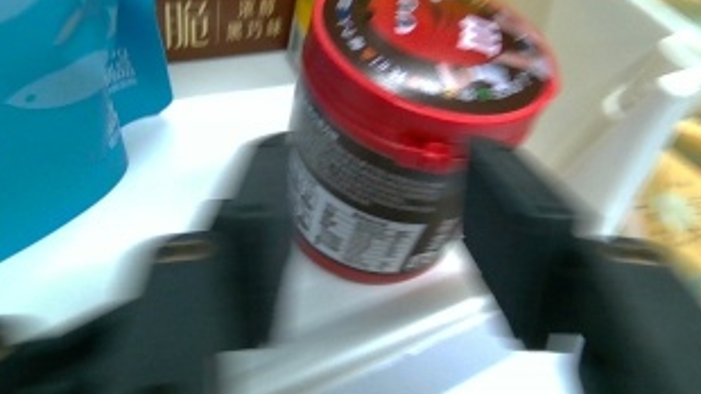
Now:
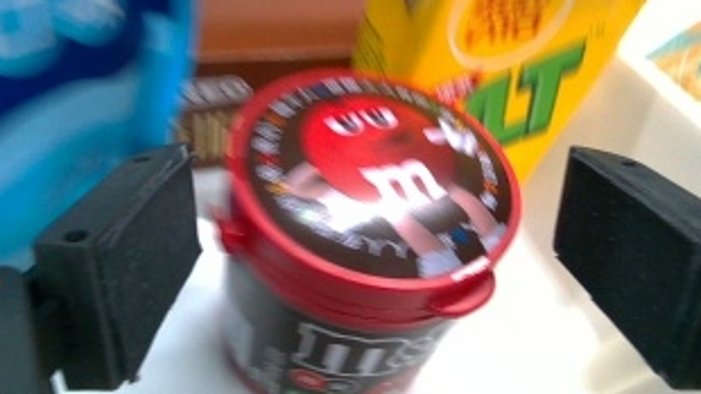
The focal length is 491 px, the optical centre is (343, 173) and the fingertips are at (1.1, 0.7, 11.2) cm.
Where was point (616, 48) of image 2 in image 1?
out of view
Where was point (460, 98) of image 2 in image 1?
out of view
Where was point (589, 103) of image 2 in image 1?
out of view
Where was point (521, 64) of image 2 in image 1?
out of view
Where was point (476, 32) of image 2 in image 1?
out of view
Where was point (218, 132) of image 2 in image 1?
[182, 18]
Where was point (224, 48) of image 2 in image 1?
out of view
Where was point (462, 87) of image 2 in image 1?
out of view
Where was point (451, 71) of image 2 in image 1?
out of view
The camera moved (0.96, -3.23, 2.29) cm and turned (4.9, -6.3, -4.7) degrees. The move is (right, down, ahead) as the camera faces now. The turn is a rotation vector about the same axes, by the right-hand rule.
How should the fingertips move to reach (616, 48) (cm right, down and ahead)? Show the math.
Match in image 1: out of view, so can't triangulate
Depth by eye ≈ 14.3 cm
Right of the camera = (x - centre x) · depth / focal length = (616 - 343) · 14.3 / 491 = 8.0 cm
Down from the camera = (y - centre y) · depth / focal length = (48 - 173) · 14.3 / 491 = -3.6 cm
Offset = (right, down, depth) - fingertips = (8.0, -3.6, 14.3) - (1.1, 0.7, 11.2) = (6.9, -4.3, 3.1) cm
Between the fingers? no
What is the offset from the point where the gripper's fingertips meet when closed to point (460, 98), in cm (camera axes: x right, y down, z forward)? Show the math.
Match in image 1: out of view, so can't triangulate
Depth by eye ≈ 14.0 cm
Right of the camera = (x - centre x) · depth / focal length = (460 - 343) · 14.0 / 491 = 3.3 cm
Down from the camera = (y - centre y) · depth / focal length = (98 - 173) · 14.0 / 491 = -2.1 cm
Offset = (right, down, depth) - fingertips = (3.3, -2.1, 14.0) - (1.1, 0.7, 11.2) = (2.2, -2.8, 2.8) cm
Between the fingers? no
